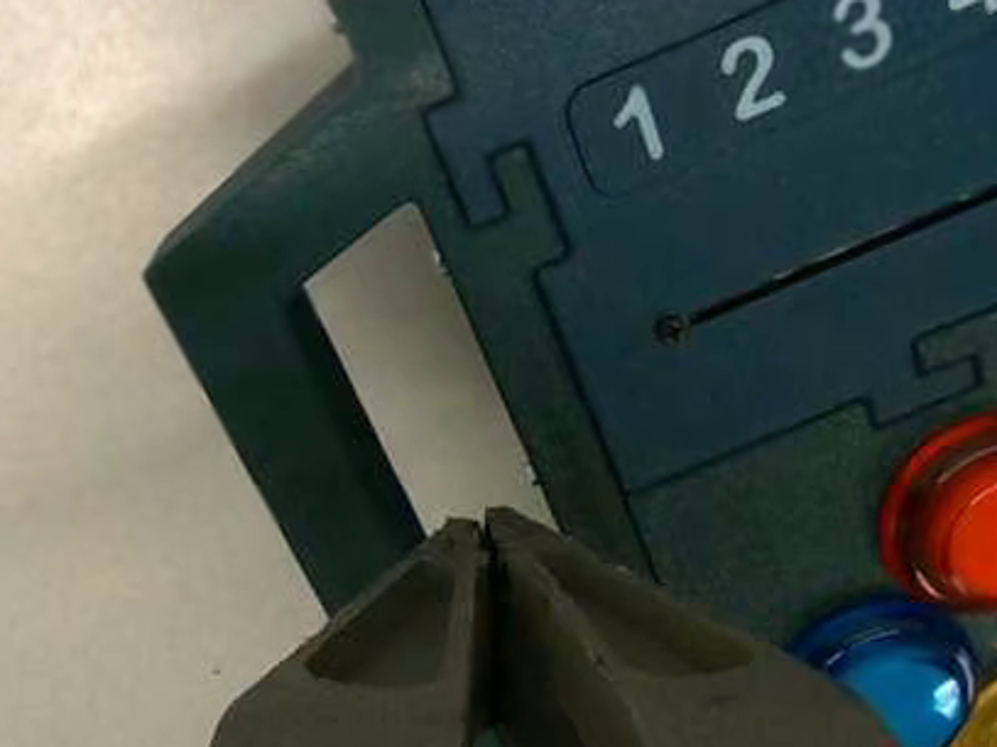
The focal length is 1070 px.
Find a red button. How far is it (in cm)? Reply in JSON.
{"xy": [990, 500], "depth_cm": 15.0}
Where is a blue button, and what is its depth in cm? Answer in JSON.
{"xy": [887, 647], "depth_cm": 16.1}
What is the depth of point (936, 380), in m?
0.151
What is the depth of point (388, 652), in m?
0.095
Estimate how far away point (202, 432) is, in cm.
23.9
